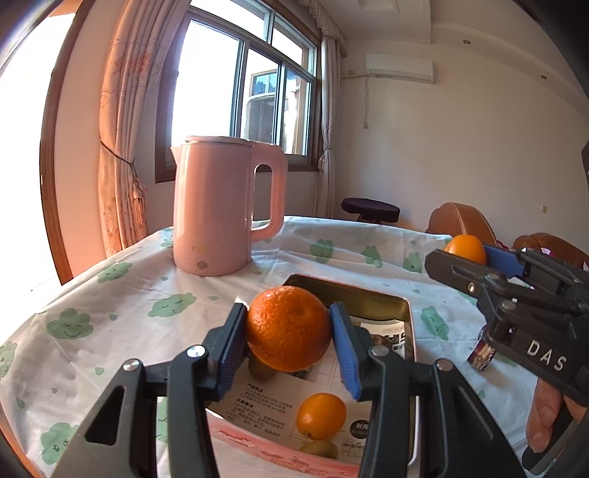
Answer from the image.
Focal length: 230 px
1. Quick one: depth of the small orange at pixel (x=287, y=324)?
Around 10.0 cm.
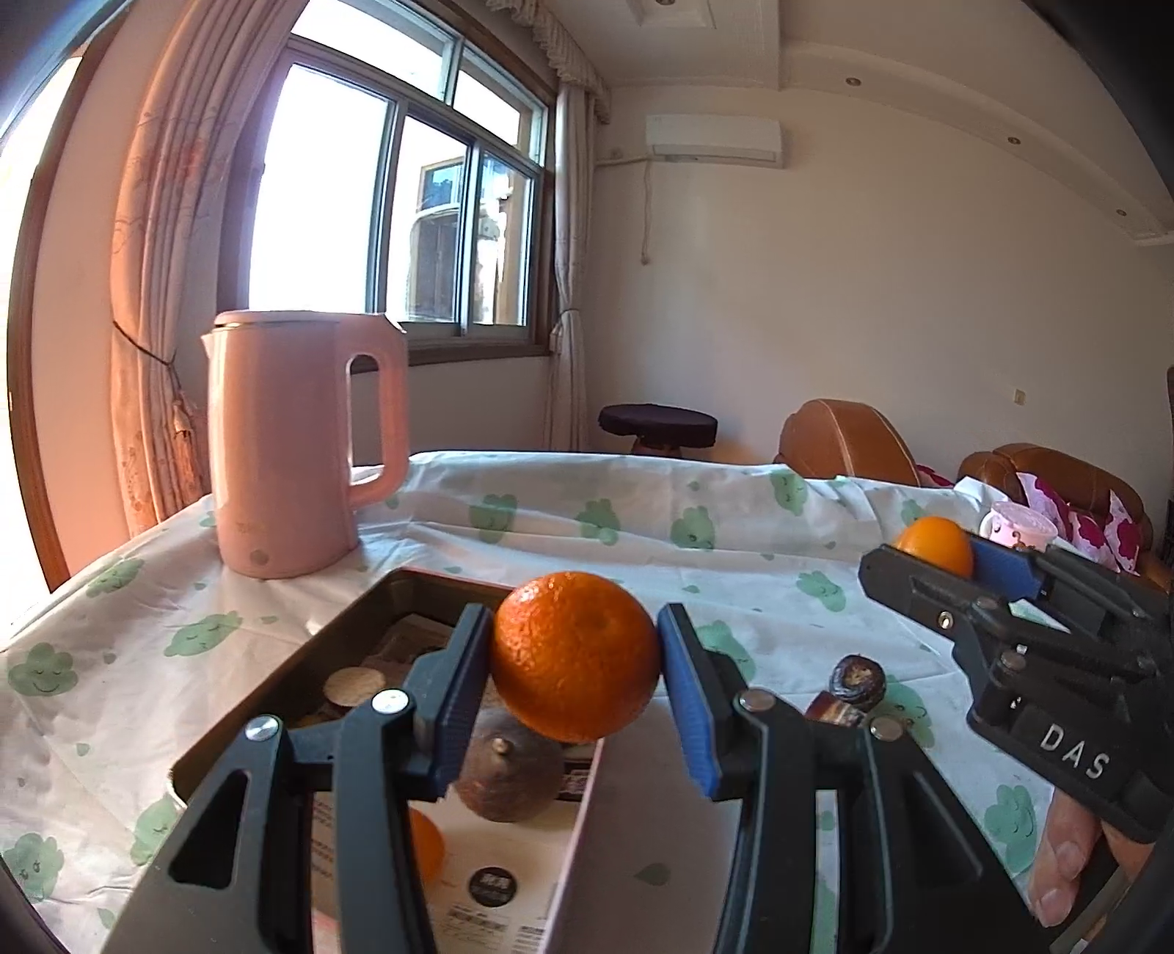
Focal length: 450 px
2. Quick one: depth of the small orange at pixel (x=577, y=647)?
Around 10.0 cm.
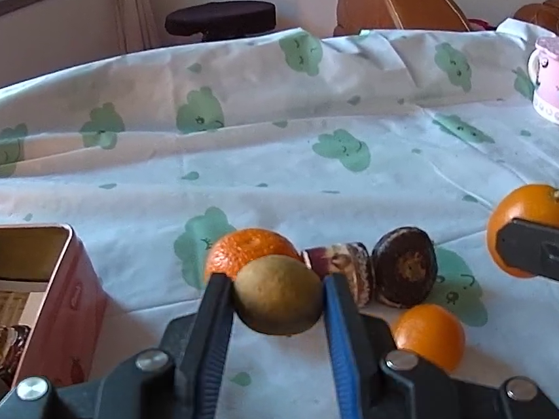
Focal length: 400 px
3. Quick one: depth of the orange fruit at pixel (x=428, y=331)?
Around 14.6 cm.
